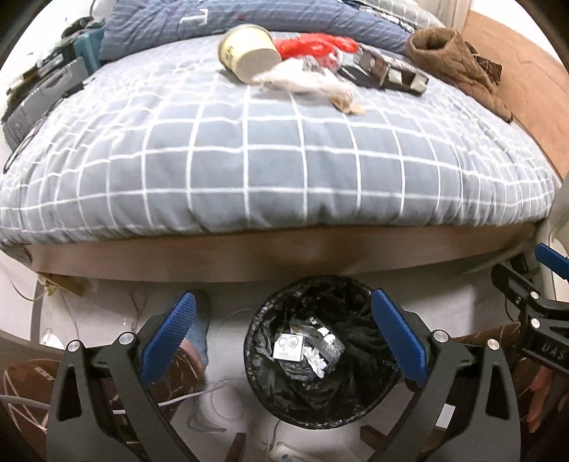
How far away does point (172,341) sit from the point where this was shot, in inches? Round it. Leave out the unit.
3
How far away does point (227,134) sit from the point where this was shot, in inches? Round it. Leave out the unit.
7
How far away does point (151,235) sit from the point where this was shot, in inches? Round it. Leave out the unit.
8
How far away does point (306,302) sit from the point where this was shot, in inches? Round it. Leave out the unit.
16
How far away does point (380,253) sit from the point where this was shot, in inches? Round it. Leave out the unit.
12
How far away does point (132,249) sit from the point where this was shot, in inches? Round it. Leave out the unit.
10
